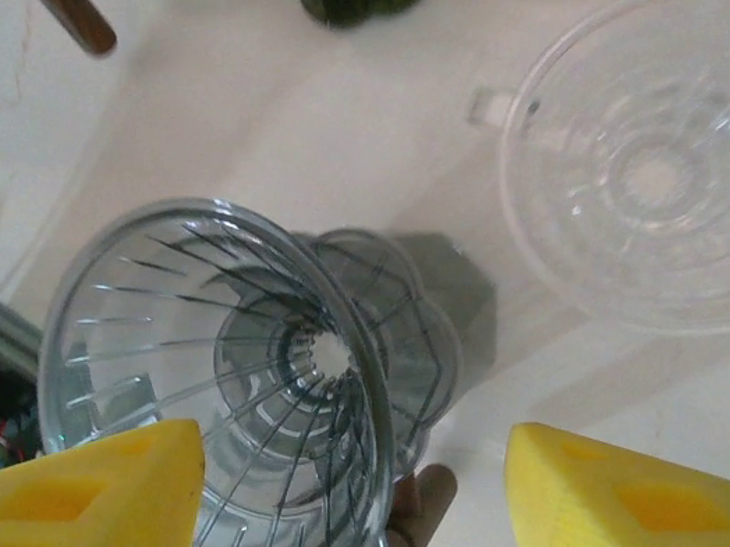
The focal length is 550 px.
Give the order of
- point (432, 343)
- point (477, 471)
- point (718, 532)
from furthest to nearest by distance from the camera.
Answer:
point (477, 471)
point (432, 343)
point (718, 532)

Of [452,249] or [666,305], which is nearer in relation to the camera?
[666,305]

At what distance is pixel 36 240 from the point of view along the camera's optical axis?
398mm

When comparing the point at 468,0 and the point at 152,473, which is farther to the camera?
the point at 468,0

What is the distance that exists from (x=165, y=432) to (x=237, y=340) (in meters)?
0.098

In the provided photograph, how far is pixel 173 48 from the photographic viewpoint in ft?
1.092

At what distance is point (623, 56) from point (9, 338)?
0.457 m

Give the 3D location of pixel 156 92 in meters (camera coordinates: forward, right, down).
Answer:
(0.341, -0.134, -0.116)

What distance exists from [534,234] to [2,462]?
42.8 cm

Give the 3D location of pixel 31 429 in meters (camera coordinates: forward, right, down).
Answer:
(0.405, -0.251, 0.117)

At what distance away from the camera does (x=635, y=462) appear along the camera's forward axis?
0.077 metres

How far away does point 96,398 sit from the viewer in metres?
0.158

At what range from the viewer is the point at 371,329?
186mm

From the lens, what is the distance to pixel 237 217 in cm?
12.3

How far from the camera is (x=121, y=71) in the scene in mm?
352

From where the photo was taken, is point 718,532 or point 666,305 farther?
point 666,305

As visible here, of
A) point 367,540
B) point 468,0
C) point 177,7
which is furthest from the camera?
point 177,7

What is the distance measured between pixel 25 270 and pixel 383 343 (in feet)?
1.133

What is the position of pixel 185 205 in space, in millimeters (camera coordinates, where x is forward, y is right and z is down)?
(129, -43, -16)

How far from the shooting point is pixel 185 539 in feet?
0.288

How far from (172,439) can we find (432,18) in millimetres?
248

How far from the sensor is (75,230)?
1.248 ft

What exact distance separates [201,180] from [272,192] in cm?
5.3
